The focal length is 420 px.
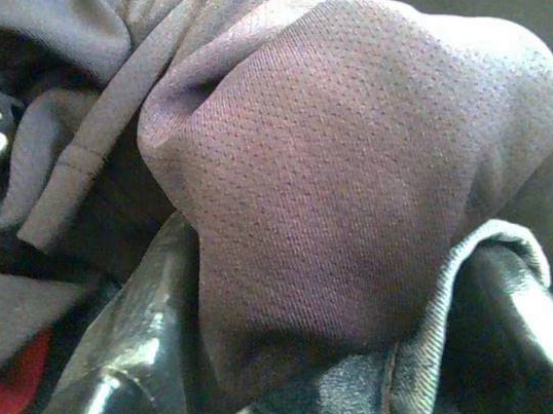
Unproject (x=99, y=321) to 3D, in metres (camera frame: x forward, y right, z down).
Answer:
(0.063, -0.026, 0.017)

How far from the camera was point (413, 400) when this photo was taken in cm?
6.8

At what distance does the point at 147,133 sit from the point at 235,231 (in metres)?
0.029

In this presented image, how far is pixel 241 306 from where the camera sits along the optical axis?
0.206 feet

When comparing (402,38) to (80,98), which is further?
(80,98)

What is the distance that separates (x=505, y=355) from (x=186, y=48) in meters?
0.082

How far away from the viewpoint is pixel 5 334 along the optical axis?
80mm

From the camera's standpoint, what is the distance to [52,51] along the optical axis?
0.297 ft

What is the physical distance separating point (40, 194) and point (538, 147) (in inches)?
3.84

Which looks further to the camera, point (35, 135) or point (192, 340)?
point (35, 135)

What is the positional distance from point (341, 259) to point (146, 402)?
0.106 feet

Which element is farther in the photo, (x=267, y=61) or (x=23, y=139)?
(x=23, y=139)

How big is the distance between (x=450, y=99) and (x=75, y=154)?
7.6 cm

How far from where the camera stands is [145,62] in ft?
0.299

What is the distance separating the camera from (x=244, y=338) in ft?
0.212

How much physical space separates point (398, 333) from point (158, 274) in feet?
0.133

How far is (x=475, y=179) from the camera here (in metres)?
0.062

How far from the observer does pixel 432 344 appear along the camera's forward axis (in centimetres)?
6.8

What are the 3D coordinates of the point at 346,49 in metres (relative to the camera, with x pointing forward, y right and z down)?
(0.063, 0.011, -0.024)

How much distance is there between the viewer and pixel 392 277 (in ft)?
0.208

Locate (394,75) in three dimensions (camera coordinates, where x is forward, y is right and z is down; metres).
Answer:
(0.061, 0.017, -0.019)
